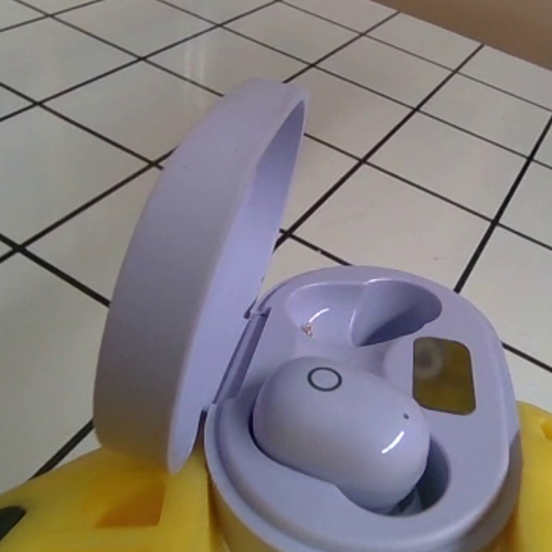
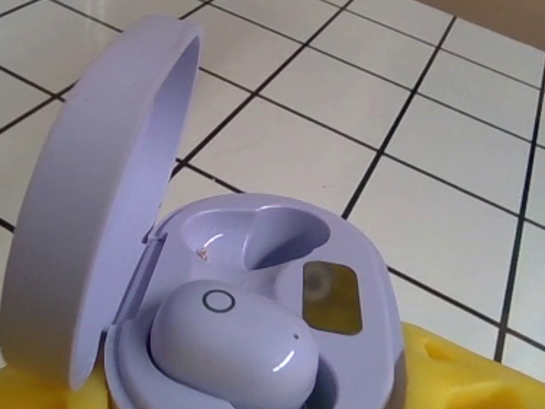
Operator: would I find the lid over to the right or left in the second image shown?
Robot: left
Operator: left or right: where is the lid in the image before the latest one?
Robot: left
